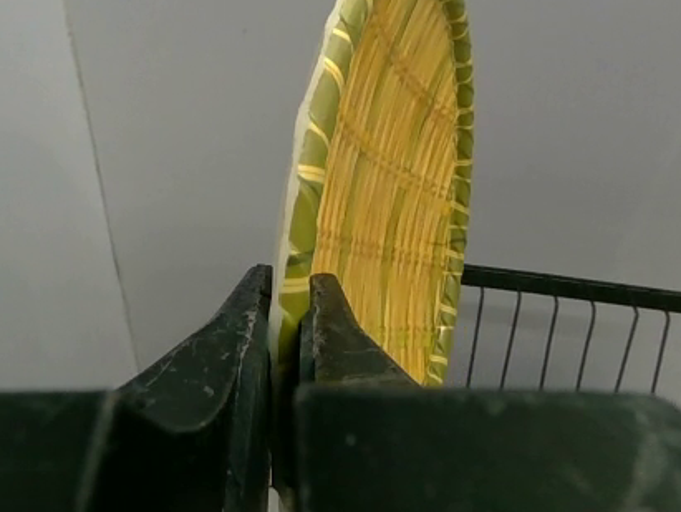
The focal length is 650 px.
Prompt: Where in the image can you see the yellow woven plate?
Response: (390, 166)

